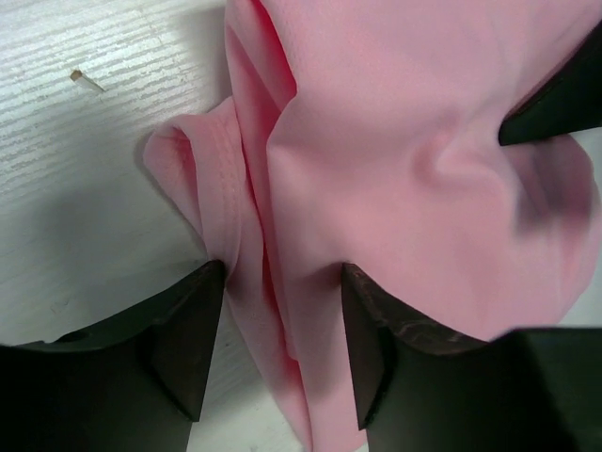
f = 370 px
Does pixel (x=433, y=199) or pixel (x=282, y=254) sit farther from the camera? pixel (x=433, y=199)
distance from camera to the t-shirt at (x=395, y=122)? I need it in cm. 13.3
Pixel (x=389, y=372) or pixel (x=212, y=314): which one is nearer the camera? pixel (x=389, y=372)
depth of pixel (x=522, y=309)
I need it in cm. 21.4
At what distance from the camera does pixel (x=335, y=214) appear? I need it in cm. 14.1
